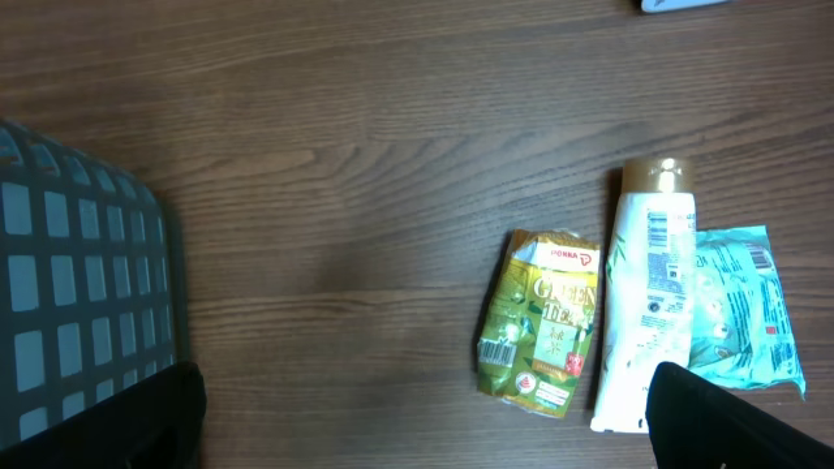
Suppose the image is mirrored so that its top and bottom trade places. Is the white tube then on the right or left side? Right
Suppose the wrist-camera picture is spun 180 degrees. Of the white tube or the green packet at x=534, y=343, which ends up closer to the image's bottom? The white tube
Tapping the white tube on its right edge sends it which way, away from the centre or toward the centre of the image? Toward the centre
